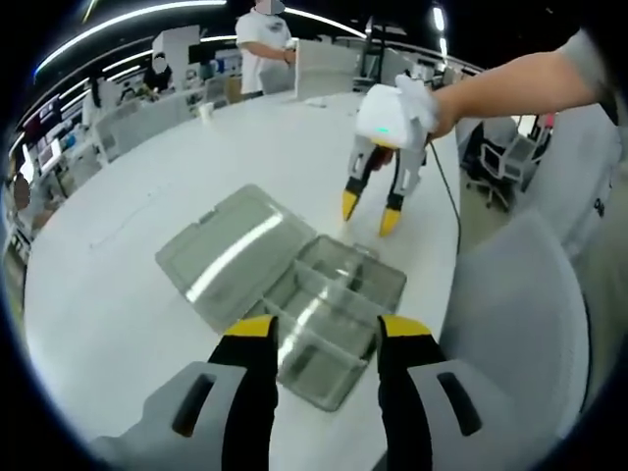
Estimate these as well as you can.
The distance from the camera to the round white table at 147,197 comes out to 0.356 meters.
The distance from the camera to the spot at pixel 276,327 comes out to 0.099 meters.
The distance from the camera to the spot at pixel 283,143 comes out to 0.548 meters.
